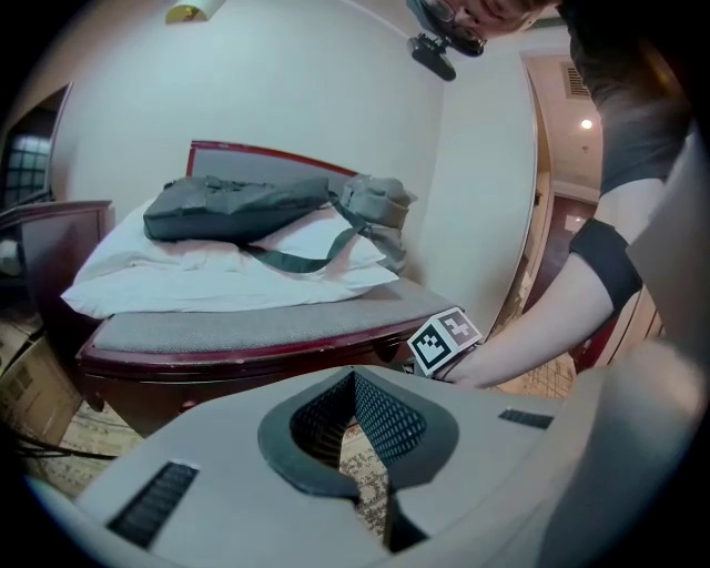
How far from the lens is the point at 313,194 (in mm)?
381

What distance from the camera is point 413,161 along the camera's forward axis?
2.911 feet

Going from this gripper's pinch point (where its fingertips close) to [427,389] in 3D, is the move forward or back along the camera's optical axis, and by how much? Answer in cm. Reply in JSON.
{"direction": "back", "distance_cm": 3.8}

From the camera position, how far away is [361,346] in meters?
0.286

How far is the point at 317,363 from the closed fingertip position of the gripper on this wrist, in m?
0.168

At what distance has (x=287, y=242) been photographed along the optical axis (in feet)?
1.267

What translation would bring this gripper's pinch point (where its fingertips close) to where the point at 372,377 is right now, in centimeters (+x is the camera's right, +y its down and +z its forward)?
(0.5, 0.3, -2.1)

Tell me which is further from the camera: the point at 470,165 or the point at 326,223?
the point at 470,165

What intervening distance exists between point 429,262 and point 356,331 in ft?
3.287

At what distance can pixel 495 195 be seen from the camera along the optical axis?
27.49 inches

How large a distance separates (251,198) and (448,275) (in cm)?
109.3

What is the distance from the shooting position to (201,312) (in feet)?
0.728

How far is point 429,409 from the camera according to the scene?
55 millimetres

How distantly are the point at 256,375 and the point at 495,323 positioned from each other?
1.101 m

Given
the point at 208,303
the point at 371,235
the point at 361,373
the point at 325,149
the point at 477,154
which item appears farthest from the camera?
the point at 477,154

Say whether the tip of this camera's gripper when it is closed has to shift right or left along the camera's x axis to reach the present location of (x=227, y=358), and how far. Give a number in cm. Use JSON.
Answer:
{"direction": "left", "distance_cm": 16.8}

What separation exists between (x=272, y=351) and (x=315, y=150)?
785mm

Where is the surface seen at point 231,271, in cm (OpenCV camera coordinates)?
(-24.3, -1.9, 30.3)

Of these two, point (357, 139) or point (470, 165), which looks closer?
point (357, 139)

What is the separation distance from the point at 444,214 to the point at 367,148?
642 mm

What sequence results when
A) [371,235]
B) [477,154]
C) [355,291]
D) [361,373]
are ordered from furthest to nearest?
[477,154]
[371,235]
[355,291]
[361,373]

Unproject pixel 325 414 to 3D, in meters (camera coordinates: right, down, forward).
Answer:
(-0.012, 0.069, 0.072)

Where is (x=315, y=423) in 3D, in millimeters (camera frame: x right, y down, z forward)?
(-16, 69, 65)

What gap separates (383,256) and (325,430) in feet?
1.233

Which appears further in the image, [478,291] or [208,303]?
[478,291]

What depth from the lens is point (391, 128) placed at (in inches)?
28.74

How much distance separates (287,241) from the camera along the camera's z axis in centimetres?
38.8
